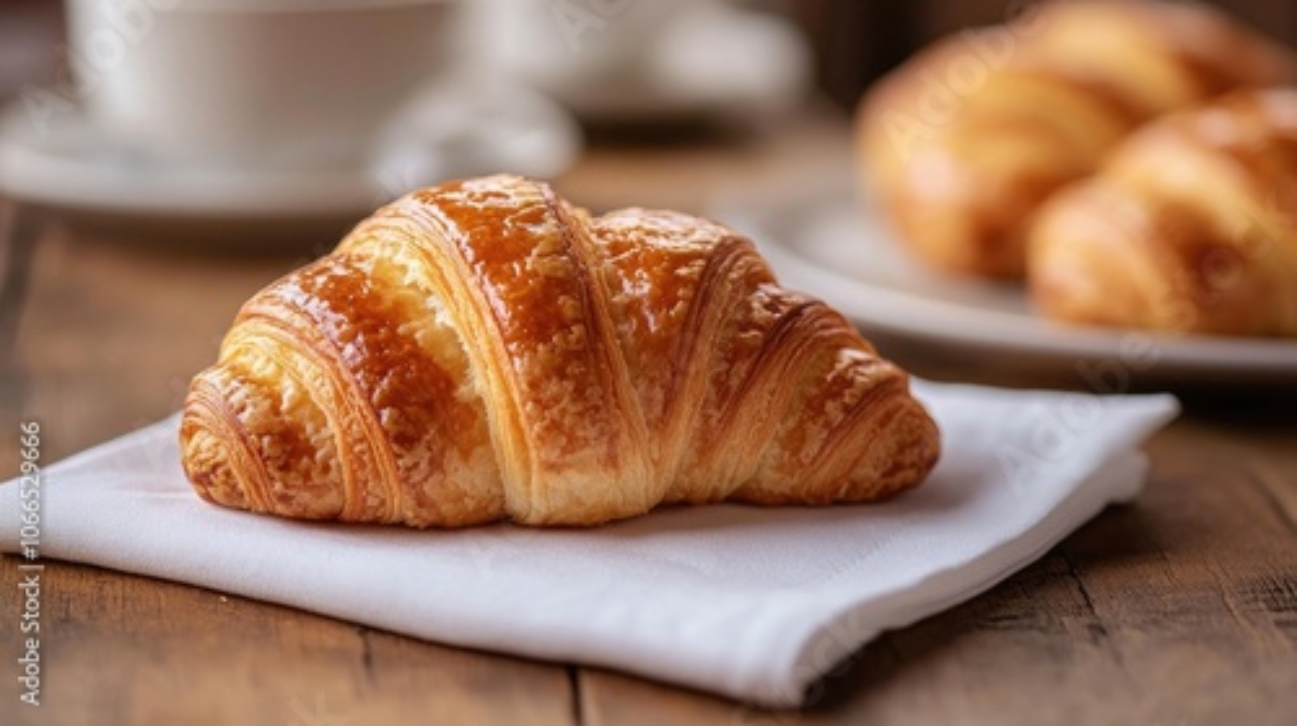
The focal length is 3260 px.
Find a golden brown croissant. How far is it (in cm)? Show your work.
Position in the image: (540, 374)
Edges: (203, 374), (904, 379)
Size in pixels = √((904 − 203)² + (379 − 374)²) = 701 px
Real size ≈ 13.0 cm
Depth = focal length × real size / size in pixels = 3260 × 13.0 / 701 = 60.5 cm
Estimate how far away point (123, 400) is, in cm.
73.2
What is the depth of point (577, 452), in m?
0.596
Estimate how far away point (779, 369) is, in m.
0.618
